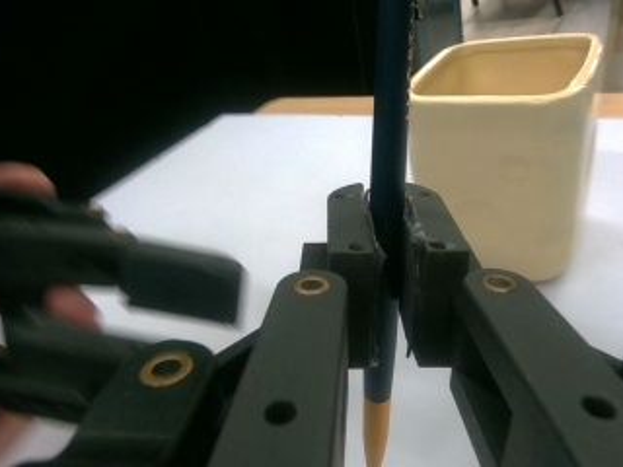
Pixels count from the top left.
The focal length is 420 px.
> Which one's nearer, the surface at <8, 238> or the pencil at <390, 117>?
the pencil at <390, 117>
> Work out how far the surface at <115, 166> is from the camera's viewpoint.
115.3 cm
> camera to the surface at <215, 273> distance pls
13.9 cm
